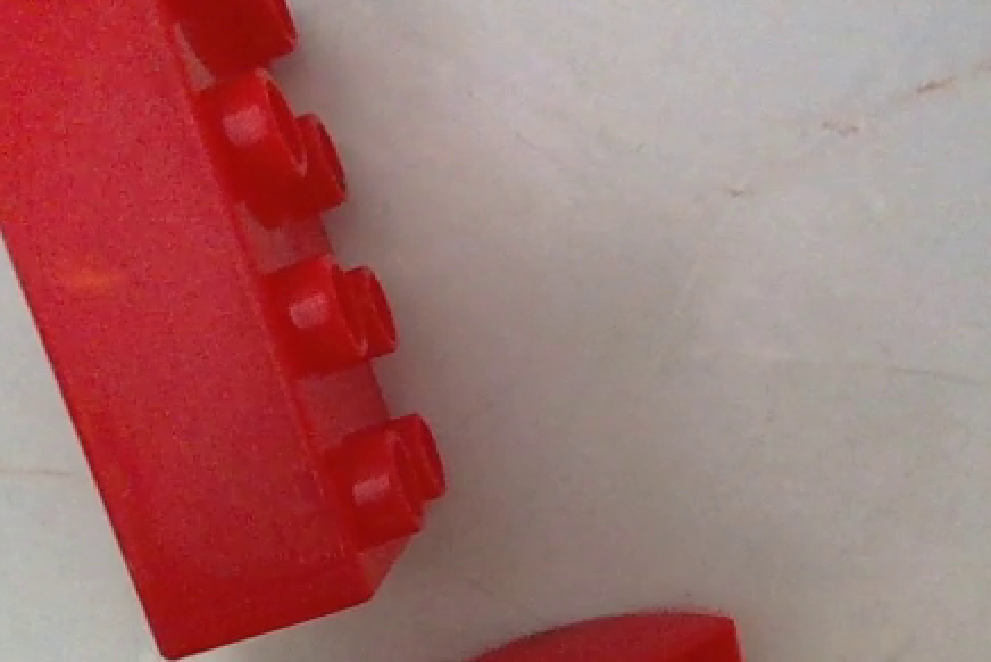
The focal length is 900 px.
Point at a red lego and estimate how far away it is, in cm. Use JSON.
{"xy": [157, 180], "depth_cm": 6.9}
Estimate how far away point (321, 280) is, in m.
0.073
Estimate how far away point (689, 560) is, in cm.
10.1
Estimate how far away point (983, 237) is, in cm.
9.4
